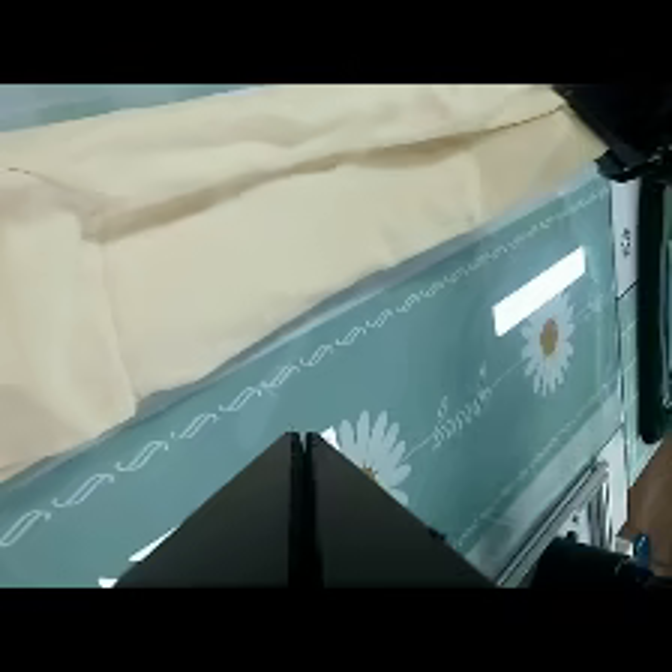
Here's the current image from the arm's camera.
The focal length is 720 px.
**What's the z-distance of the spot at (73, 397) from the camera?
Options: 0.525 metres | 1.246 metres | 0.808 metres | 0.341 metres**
0.341 metres

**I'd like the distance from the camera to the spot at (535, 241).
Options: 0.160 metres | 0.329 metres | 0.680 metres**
0.680 metres

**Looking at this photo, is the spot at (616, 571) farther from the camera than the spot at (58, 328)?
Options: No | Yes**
Yes

